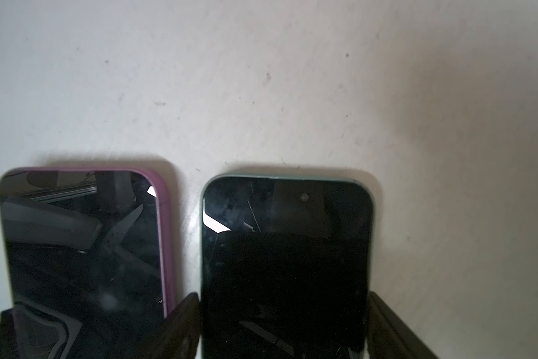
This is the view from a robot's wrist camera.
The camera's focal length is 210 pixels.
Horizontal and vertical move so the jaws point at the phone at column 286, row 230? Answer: Shift 0.2cm to the right and 3.2cm up.
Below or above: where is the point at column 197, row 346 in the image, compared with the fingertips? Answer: The point at column 197, row 346 appears below the fingertips in the image.
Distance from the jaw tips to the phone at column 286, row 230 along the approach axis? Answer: The phone at column 286, row 230: 0.9cm.
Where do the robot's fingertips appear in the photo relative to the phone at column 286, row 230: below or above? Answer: In the photo, the robot's fingertips are below the phone at column 286, row 230.
